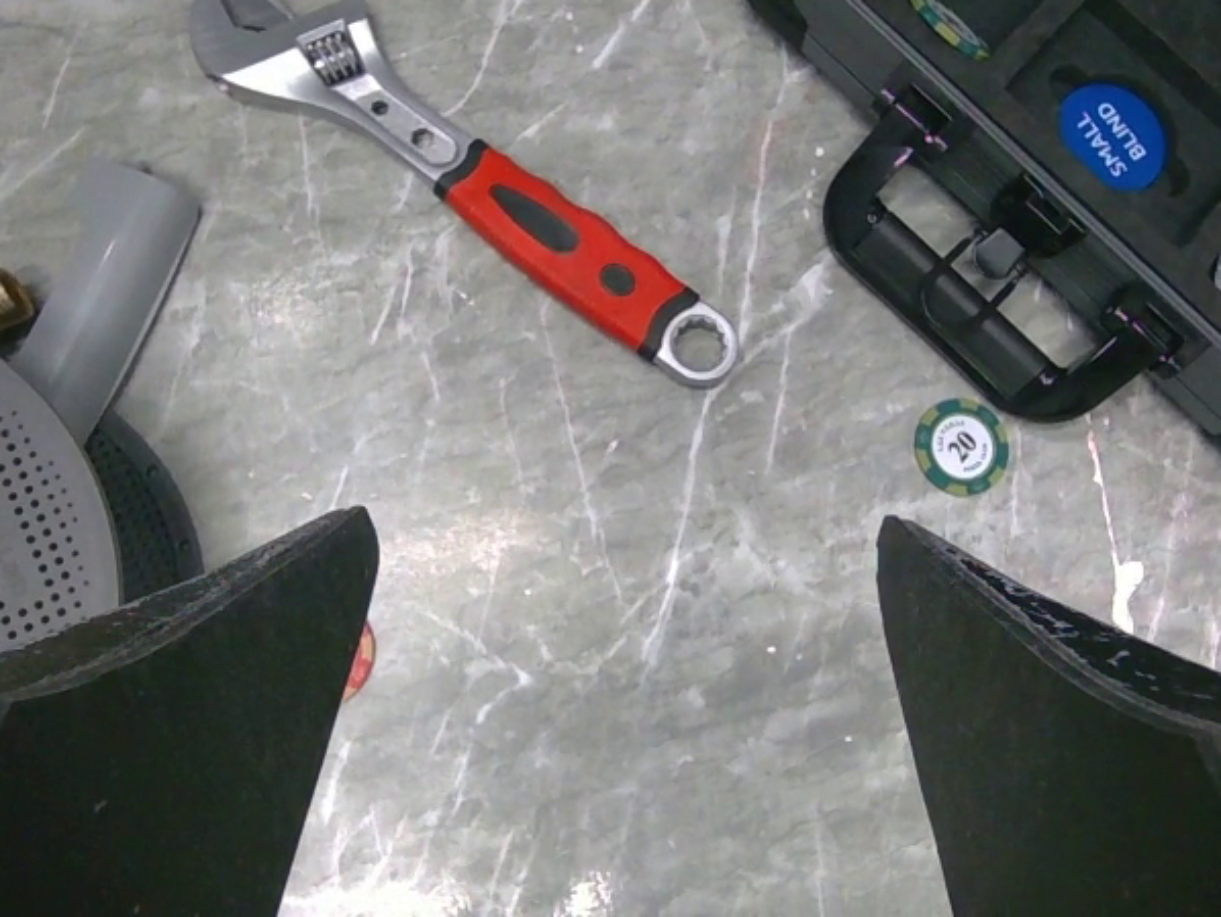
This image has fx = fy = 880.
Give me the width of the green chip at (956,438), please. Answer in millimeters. 38 millimeters
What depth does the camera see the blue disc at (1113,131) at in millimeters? 355 millimeters
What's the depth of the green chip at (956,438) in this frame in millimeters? 359 millimeters
